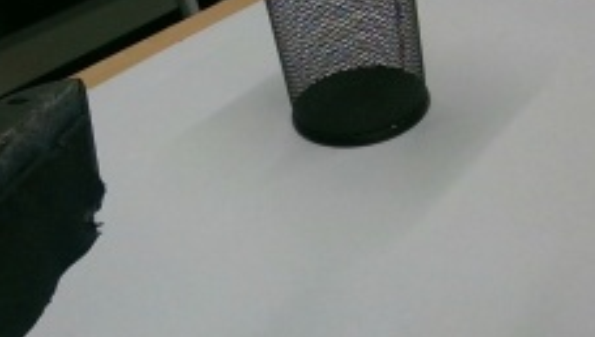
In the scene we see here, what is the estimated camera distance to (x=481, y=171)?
0.900 feet

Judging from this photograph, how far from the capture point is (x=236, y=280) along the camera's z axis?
251 millimetres

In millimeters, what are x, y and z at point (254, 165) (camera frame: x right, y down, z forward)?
(-24, -2, 320)

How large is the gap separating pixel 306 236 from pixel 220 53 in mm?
245

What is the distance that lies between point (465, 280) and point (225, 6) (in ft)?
1.589

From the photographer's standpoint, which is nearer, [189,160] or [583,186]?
[583,186]

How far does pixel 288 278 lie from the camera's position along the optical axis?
0.246 meters

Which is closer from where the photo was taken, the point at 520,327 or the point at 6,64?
the point at 520,327

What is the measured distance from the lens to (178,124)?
1.244 feet

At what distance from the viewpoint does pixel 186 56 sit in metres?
0.474

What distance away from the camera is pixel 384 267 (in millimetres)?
239

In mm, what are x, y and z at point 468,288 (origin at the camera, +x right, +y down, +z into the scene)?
(66, 46, 221)

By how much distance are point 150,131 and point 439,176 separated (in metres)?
0.197

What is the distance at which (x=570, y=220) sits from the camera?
23.7 centimetres

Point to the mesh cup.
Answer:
(345, 30)

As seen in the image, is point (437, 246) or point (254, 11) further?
point (254, 11)

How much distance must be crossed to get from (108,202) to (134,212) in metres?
0.023

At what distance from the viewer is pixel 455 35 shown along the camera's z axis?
0.402 m
